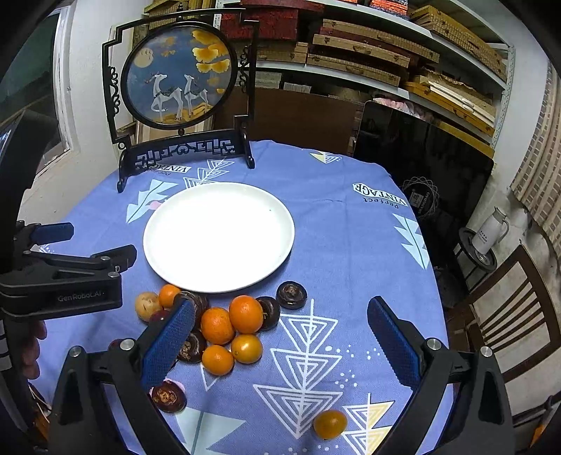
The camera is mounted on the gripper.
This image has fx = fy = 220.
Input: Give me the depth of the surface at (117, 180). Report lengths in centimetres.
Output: Approximately 47.5 centimetres.
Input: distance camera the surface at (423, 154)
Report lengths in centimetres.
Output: About 95.4 centimetres from the camera.
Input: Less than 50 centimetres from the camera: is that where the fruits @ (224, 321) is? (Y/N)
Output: Y
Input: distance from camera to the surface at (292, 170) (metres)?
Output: I'd estimate 0.566 metres.
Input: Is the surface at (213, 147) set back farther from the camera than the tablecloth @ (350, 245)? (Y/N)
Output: Y
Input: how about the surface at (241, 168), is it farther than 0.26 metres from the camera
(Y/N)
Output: Y
